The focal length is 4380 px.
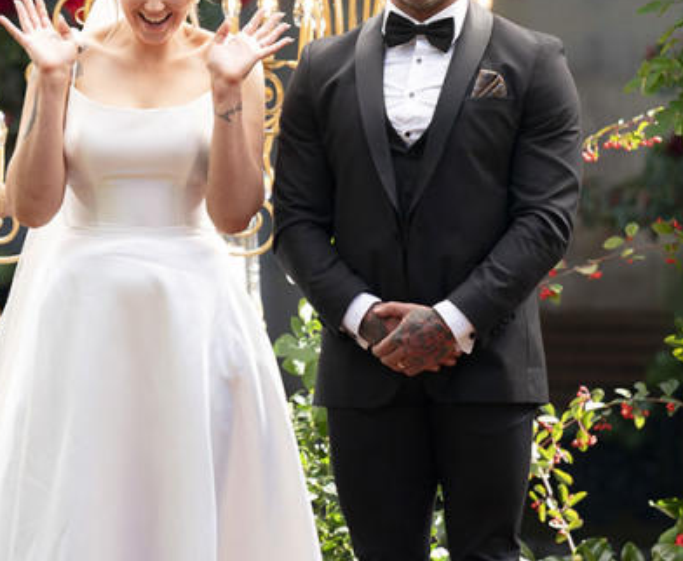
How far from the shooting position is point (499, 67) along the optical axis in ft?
25.3

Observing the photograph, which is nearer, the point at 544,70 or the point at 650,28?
the point at 544,70

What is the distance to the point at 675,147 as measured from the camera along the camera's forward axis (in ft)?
32.1

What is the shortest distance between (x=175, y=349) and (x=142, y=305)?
106 millimetres

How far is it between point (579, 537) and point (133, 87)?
11379 millimetres

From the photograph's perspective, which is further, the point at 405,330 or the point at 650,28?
the point at 650,28

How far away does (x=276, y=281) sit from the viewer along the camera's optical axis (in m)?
18.6

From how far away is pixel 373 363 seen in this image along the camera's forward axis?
7.56 m

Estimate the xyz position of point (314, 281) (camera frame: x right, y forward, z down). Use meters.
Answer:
(-0.05, 7.63, 0.00)

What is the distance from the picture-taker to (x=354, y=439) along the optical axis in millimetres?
7632

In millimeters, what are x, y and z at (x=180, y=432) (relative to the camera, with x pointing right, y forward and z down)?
(-283, 7686, 267)

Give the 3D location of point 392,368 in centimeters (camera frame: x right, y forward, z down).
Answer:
(9, 747, 15)

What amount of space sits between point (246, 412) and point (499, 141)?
0.67m

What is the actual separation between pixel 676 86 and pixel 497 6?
31.1 ft

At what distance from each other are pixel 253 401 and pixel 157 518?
0.97ft

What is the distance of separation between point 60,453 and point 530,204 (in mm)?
943

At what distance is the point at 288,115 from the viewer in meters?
7.94

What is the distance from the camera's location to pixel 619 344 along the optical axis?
755 inches

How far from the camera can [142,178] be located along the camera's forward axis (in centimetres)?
785

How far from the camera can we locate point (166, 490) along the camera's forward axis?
767cm
